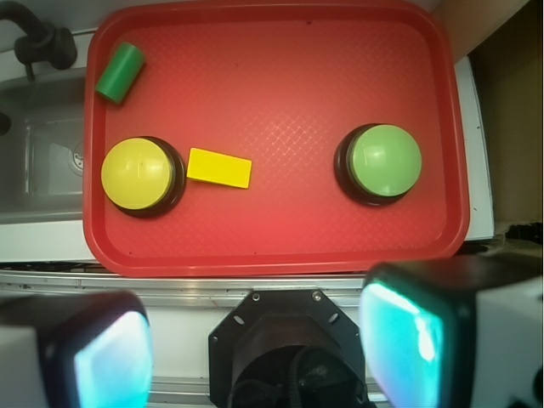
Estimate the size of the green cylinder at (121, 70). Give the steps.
True span ≈ 6.1 cm
Edge pixels: (105, 98), (135, 47)
Span in the image = √((135 − 105)² + (98 − 47)²) = 59 px
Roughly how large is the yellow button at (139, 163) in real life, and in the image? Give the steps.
True span ≈ 6.9 cm
Edge pixels: (125, 207), (148, 139)
Span in the image = √((148 − 125)² + (207 − 139)²) = 72 px
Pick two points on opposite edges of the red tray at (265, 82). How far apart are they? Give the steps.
True span ≈ 40.2 cm
Edge pixels: (86, 138), (462, 138)
Span in the image = 462 − 86 = 376 px
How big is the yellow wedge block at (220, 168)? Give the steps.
True span ≈ 6.3 cm
Edge pixels: (189, 163), (250, 174)
Span in the image = √((250 − 189)² + (174 − 163)²) = 62 px
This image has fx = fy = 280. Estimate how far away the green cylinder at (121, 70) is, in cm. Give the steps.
Depth = focal length × true span / span in the image = 280 × 6.1 / 59 = 28.9 cm
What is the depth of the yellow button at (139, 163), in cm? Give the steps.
Depth = focal length × true span / span in the image = 280 × 6.9 / 72 = 26.8 cm
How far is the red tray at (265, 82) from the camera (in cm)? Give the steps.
Depth = focal length × true span / span in the image = 280 × 40.2 / 376 = 29.9 cm
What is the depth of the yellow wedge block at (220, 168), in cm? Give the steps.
Depth = focal length × true span / span in the image = 280 × 6.3 / 62 = 28.5 cm
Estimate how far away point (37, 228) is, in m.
0.305
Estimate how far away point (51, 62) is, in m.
0.303
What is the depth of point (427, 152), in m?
0.299
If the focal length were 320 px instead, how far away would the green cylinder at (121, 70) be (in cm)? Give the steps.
Depth = focal length × true span / span in the image = 320 × 6.1 / 59 = 33.1 cm
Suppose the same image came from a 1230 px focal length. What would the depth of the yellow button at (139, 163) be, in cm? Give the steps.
Depth = focal length × true span / span in the image = 1230 × 6.9 / 72 = 117.9 cm
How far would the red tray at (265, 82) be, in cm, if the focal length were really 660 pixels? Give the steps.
Depth = focal length × true span / span in the image = 660 × 40.2 / 376 = 70.6 cm
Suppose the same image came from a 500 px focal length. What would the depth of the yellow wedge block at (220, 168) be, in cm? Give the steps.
Depth = focal length × true span / span in the image = 500 × 6.3 / 62 = 50.8 cm
